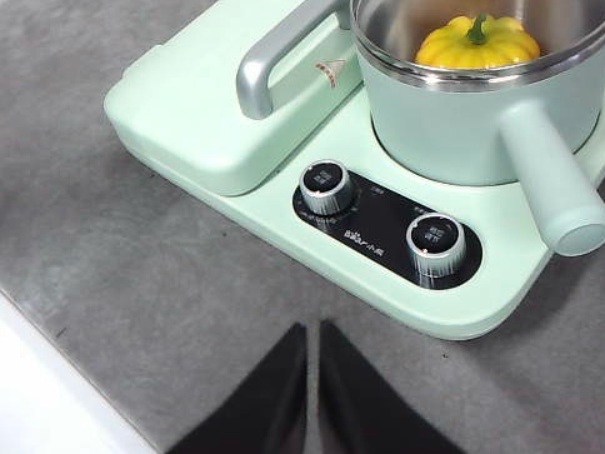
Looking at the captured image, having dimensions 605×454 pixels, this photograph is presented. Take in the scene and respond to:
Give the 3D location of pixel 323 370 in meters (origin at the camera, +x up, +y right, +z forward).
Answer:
(-0.027, 0.004, 0.109)

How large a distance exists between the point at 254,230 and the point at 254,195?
2.5 centimetres

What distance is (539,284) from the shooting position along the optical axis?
37.2cm

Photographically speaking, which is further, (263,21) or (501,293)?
(263,21)

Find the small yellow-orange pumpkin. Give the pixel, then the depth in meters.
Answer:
(478, 40), 0.363 meters

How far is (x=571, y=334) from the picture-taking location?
348mm

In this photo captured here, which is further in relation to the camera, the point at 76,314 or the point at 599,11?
the point at 76,314

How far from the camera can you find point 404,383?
0.35m

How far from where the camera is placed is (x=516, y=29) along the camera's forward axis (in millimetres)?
367

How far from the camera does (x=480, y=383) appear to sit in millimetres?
343

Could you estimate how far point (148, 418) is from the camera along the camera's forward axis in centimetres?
38.0

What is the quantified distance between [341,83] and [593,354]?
250mm

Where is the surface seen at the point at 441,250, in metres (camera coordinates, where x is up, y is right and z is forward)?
(-0.013, 0.079, 0.320)

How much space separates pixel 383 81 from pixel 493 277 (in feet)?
0.43

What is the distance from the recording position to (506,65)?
287 mm

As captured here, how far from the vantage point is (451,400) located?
13.43 inches

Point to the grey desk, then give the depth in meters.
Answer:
(126,270), 0.460 meters

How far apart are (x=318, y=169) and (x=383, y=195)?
47 mm

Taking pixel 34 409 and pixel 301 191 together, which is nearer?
pixel 301 191
